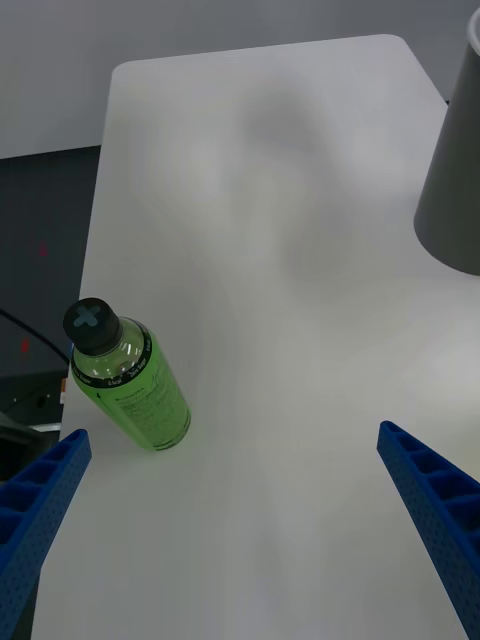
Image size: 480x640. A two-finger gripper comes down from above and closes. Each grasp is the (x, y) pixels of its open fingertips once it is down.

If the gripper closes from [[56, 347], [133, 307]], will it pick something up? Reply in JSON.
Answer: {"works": true}

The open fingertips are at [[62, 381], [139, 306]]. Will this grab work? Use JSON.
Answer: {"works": true}

